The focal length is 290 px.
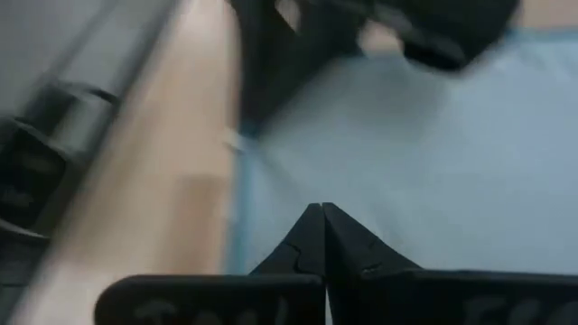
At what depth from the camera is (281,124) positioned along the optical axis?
0.582 ft

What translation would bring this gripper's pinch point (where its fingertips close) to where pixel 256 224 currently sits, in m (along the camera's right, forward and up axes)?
(-0.027, 0.034, -0.011)

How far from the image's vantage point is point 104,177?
17.4 cm

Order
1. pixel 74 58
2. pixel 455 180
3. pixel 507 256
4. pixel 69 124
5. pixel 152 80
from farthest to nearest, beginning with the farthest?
pixel 74 58 → pixel 152 80 → pixel 69 124 → pixel 455 180 → pixel 507 256

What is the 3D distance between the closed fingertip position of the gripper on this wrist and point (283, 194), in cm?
4.4

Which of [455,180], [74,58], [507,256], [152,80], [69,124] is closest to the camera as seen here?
[507,256]

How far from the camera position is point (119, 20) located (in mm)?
278

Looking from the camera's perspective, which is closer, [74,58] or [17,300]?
[17,300]

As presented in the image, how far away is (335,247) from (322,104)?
11.9cm

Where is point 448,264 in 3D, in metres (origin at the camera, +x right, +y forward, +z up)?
(0.066, 0.122, -0.042)

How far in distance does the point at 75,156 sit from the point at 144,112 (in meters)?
0.058

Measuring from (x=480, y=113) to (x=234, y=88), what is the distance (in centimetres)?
15.2

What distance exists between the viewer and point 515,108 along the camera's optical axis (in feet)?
0.528

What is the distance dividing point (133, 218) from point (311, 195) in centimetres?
9.5

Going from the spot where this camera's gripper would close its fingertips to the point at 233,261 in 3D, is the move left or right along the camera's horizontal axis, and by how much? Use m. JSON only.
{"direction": "left", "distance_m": 0.037}

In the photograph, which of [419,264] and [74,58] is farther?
[74,58]

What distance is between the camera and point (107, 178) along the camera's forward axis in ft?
0.567

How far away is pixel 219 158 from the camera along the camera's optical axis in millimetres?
170

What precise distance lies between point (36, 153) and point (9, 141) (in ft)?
0.038

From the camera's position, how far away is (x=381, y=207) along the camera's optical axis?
0.459ft

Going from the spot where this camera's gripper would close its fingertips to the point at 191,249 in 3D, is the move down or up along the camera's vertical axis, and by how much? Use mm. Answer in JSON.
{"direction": "down", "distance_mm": 23}

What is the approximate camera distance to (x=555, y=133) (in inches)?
5.88

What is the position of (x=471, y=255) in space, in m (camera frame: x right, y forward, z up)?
(0.076, 0.122, -0.038)

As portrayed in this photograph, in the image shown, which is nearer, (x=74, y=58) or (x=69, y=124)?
(x=69, y=124)

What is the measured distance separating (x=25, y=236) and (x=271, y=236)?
0.111 m

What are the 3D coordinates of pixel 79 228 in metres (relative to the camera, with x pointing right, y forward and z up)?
(-0.113, 0.156, -0.035)

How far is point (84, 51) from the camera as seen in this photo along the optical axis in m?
0.256
